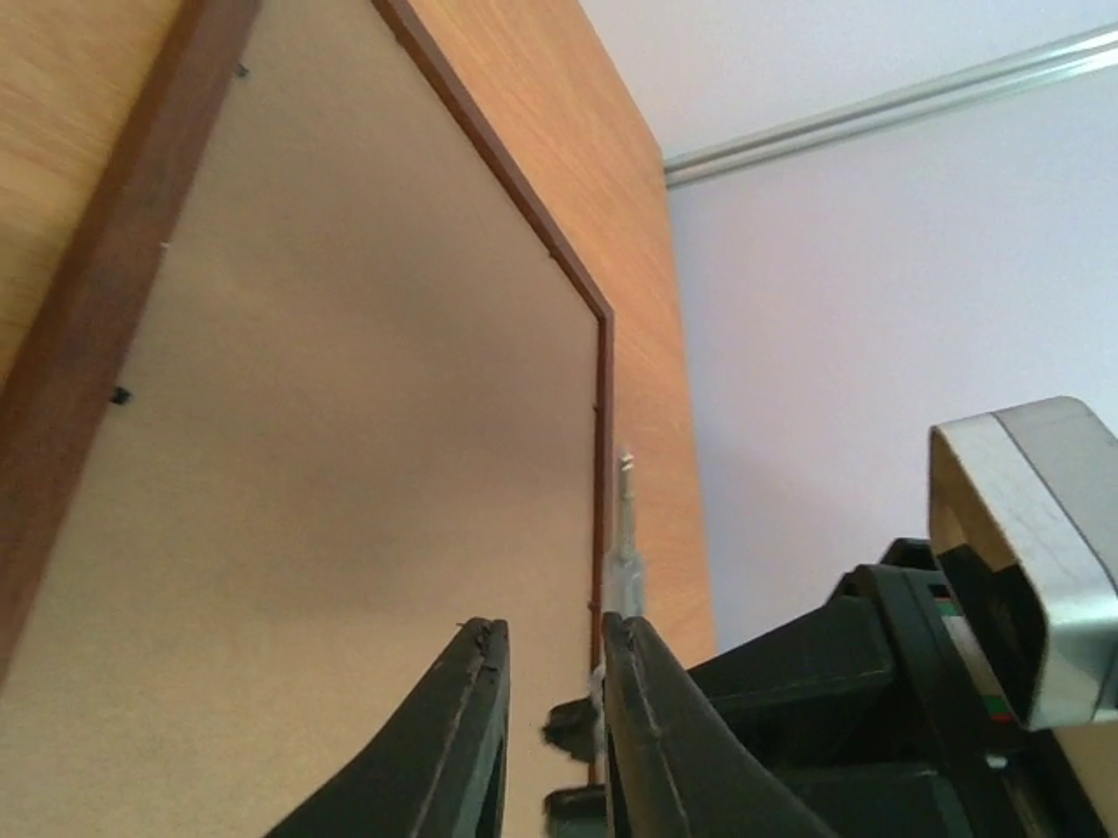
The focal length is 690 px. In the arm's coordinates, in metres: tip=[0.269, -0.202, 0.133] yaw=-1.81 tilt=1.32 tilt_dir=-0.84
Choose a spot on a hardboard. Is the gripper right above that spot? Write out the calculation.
Hardboard: at (350, 439)
Where the gripper would land: (28, 679)
Offset right in the image ≈ 0.078 m
Offset up in the image ≈ 0.088 m
Image right, in the arm's axes = (cos(yaw), sin(yaw)) = (cos(-1.81), sin(-1.81)) = (-0.237, -0.972)
Image up, in the arm's axes = (-sin(yaw), cos(yaw)) = (0.972, -0.237)
Move = offset right × image right + offset up × image up = 0.078 × (-0.237, -0.972) + 0.088 × (0.972, -0.237) = (0.067, -0.097) m
New position = tip + move = (0.269, -0.202) + (0.067, -0.097) = (0.336, -0.299) m
Distance to move = √(0.067² + (-0.097)²) = 0.118 m
Lined up (within 0.02 m)? 0.118 ≥ 0.02, so no
